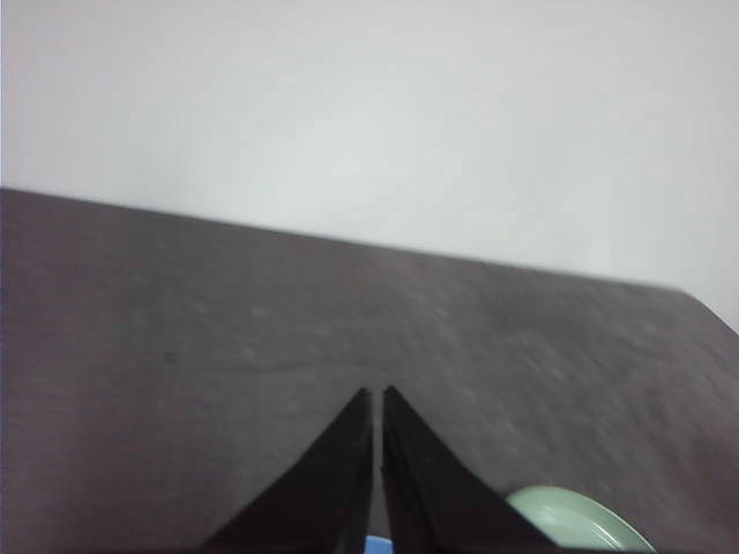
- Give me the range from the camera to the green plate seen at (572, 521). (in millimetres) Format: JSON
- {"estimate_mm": 510}
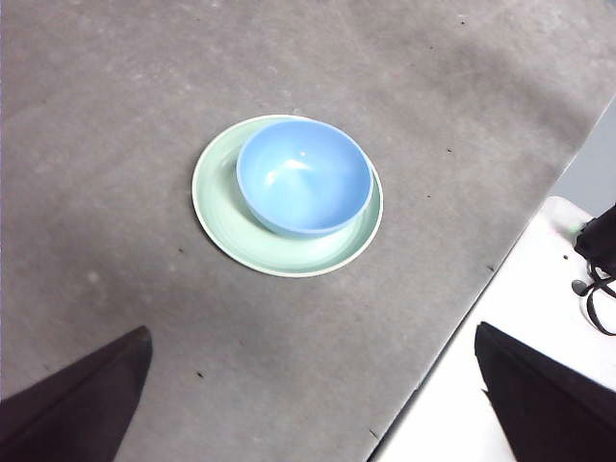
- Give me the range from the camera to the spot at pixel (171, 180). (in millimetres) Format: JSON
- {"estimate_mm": 464}
